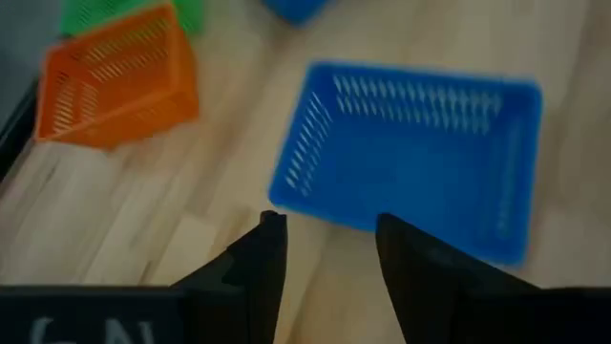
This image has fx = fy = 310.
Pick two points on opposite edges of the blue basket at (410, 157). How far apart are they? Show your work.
Real size ≈ 15.5 cm
Opposite edges: (283, 146), (532, 174)
Size in pixels = √((532 - 283)² + (174 - 146)²) = 251 px
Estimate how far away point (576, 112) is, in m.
0.24
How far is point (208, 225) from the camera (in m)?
0.28
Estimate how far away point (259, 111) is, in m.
0.31
